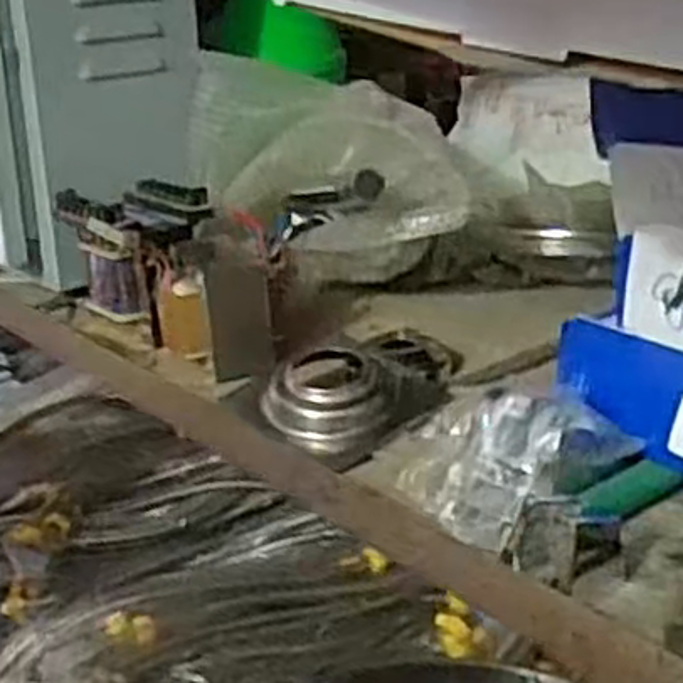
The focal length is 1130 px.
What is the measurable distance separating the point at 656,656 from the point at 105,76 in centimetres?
61.2

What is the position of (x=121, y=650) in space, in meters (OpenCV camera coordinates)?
(-0.218, 0.305, 1.122)

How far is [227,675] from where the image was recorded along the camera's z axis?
1.12 m

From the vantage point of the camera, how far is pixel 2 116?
0.83 meters

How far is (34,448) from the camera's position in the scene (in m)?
1.63

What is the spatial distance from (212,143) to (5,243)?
0.599 ft

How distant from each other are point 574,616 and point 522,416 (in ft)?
0.37

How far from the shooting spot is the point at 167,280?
2.392 feet

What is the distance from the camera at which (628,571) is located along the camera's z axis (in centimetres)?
51.0

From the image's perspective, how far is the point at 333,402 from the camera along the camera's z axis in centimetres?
63.1

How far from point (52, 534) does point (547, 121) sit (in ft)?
2.69

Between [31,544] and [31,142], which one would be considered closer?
[31,142]

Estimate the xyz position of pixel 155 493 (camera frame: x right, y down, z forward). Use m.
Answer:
(-0.243, 0.199, 1.475)

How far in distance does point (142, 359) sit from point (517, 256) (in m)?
0.28

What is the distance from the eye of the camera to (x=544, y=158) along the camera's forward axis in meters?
0.87

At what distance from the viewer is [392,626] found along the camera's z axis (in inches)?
48.56

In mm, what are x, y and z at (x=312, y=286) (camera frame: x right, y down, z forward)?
(-22, -40, 832)

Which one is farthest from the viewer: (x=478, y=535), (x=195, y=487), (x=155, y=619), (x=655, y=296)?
(x=195, y=487)

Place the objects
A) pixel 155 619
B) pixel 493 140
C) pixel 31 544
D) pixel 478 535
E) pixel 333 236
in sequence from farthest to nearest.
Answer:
pixel 31 544 → pixel 155 619 → pixel 493 140 → pixel 333 236 → pixel 478 535

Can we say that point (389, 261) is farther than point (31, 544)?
No

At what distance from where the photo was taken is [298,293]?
830 millimetres

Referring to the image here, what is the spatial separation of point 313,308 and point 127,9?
0.902 ft
